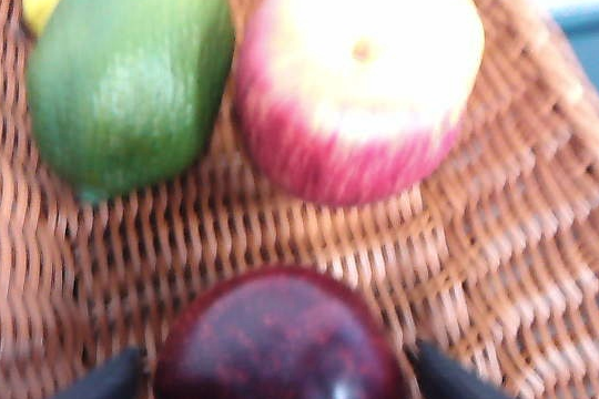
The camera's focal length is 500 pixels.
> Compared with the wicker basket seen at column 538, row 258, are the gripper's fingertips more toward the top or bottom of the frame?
The gripper's fingertips are nearer the bottom of the frame than the wicker basket seen at column 538, row 258.
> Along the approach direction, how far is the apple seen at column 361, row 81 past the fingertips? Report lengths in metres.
Estimated 0.028 metres.
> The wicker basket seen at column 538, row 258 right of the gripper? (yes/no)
yes
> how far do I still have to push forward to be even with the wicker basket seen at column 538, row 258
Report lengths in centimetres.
3.8 centimetres.
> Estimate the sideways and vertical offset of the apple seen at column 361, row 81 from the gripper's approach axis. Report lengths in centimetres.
Shift 1.9 centimetres to the right and 6.3 centimetres up.
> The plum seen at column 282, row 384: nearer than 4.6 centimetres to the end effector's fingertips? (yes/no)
yes
